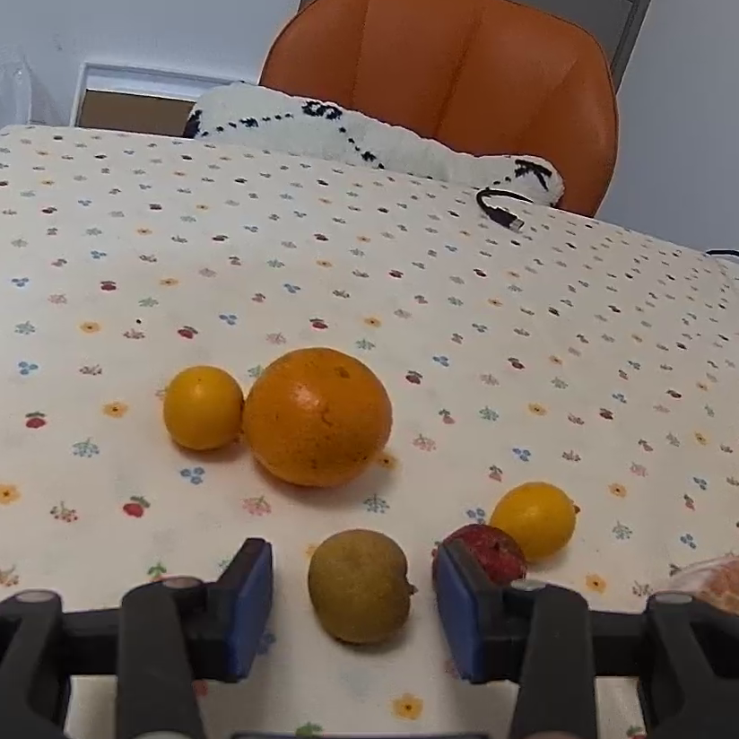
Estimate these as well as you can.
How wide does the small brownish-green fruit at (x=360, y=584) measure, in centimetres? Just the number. 2.6
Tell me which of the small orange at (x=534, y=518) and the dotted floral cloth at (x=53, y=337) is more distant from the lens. dotted floral cloth
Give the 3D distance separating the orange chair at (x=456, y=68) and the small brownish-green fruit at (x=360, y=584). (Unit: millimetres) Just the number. 866
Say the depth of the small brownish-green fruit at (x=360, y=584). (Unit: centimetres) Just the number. 15.3
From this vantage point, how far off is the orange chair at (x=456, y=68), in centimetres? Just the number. 84.6
